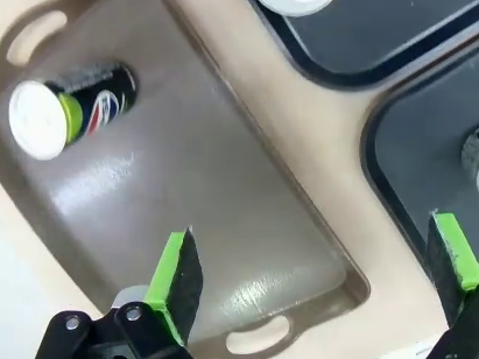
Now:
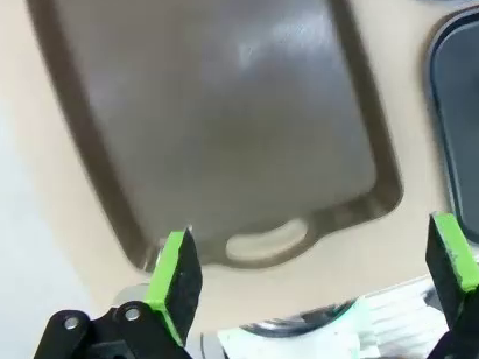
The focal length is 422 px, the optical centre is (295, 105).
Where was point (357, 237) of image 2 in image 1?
[344, 318]
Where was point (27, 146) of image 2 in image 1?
[44, 278]
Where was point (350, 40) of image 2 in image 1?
[276, 151]
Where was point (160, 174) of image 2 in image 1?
hidden
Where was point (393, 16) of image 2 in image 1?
[317, 114]
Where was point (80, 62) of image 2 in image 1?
[56, 211]
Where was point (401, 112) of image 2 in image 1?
[354, 205]
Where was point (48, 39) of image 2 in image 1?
[23, 199]
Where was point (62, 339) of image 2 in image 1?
on the gripper
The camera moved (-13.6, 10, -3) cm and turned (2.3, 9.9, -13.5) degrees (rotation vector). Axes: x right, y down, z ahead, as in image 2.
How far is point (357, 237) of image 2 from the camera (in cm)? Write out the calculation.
Same point in image 1: (344, 318)
Lens distortion: too large to triangulate
Depth by eye: about 42.0 cm
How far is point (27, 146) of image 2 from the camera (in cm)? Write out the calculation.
Same point in image 1: (44, 278)
Lens distortion: too large to triangulate
Depth by eye: about 38.8 cm
